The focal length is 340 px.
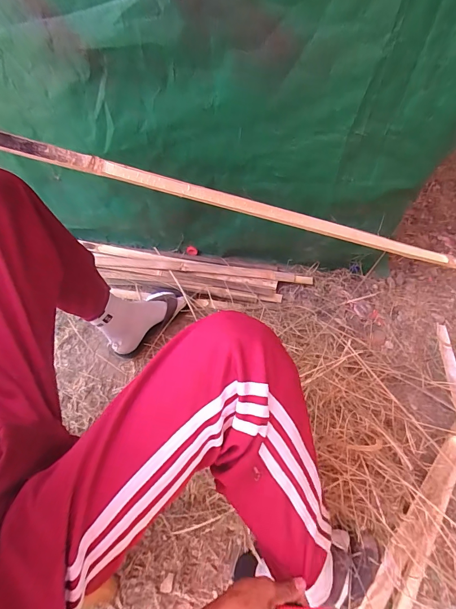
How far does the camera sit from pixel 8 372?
1.612ft

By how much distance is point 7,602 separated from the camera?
334 mm

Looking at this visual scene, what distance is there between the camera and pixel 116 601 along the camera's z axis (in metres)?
0.638

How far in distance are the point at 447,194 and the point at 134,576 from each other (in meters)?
1.567

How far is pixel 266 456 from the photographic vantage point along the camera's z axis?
1.252 ft

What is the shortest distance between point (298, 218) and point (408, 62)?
0.329 m

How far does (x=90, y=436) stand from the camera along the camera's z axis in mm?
373

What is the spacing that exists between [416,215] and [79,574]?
142.5 centimetres

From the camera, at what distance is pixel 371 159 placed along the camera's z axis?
0.664 metres

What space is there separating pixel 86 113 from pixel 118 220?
0.963 feet

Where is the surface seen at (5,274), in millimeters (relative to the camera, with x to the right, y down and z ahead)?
(-315, -47, 514)

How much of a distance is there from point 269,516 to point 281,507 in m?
0.021

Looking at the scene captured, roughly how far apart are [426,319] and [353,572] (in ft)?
2.178

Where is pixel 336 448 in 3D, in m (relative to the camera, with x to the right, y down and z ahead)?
(0.215, 0.276, 0.687)

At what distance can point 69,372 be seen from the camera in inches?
33.87

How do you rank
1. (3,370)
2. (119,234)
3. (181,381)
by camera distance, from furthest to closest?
(119,234) > (3,370) > (181,381)

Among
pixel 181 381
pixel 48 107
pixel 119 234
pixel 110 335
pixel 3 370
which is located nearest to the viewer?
pixel 181 381

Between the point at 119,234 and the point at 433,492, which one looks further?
the point at 119,234

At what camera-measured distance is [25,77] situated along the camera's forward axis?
61.9 centimetres

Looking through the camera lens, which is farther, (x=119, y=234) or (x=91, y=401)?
(x=119, y=234)

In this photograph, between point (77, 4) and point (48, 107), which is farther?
point (48, 107)

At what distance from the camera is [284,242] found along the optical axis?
0.927 metres

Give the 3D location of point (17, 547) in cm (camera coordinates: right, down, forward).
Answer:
(-18.3, 21.1, 33.9)
